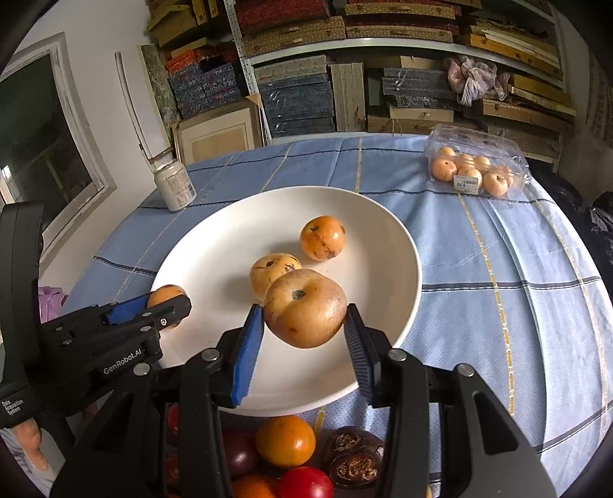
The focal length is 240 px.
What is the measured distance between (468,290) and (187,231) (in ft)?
1.256

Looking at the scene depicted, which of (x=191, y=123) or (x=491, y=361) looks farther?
(x=191, y=123)

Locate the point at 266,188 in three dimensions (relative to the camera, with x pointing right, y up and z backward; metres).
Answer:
(-0.061, 0.108, -0.385)

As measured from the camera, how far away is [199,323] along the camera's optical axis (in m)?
0.202

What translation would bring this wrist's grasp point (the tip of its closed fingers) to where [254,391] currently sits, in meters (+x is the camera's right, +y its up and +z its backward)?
(-0.035, -0.062, -0.014)

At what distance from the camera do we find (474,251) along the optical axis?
0.206m

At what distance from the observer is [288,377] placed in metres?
0.152

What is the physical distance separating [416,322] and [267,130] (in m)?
1.309

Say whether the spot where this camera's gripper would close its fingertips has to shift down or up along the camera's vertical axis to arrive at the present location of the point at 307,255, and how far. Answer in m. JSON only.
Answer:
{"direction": "up", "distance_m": 0.034}

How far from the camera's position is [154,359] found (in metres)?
0.100

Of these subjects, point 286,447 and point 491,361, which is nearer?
point 286,447

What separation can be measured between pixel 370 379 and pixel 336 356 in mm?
98

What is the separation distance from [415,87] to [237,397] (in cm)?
129.5

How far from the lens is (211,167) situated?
532mm

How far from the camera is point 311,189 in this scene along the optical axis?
0.930ft

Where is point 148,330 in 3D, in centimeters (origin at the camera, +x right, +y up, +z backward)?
(-8.3, -4.2, -10.2)

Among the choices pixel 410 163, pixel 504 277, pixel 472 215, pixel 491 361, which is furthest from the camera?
pixel 410 163

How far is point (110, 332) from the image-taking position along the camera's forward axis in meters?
0.092

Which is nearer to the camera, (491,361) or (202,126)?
(491,361)

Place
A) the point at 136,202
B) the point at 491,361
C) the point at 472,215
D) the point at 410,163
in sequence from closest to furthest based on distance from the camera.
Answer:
the point at 491,361 < the point at 472,215 < the point at 410,163 < the point at 136,202

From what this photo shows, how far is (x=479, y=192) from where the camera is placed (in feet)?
0.874

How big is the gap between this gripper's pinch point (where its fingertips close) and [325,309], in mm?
26

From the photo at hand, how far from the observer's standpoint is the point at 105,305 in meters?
0.147

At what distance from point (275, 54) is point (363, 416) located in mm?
1365

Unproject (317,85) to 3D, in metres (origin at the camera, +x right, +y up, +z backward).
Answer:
(0.075, 0.865, -0.995)

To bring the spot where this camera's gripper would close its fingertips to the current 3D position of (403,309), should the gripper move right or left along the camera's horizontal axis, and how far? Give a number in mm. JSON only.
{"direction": "right", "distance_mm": 69}

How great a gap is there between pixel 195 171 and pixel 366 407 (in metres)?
0.616
